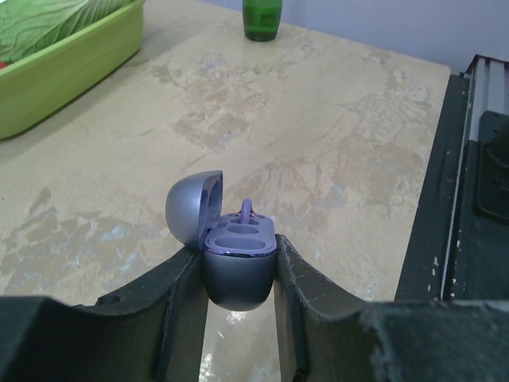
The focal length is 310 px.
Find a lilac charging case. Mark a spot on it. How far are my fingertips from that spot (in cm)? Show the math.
Where the fingertips would meet: pixel (242, 244), depth ≈ 14.8 cm
Lilac charging case: pixel (235, 242), depth ≈ 11.4 cm
Forward = object depth - fingertip depth = 11.4 - 14.8 = -3.4 cm
Right of the fingertips ≈ -0.1 cm
Down from the fingertips ≈ -0.7 cm
Distance = √(forward² + right² + down²) = √((-3.4)² + (-0.1)² + (-0.7)²) = 3.5 cm
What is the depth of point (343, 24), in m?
0.613
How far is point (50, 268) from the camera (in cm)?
25.4
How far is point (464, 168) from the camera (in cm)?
36.0
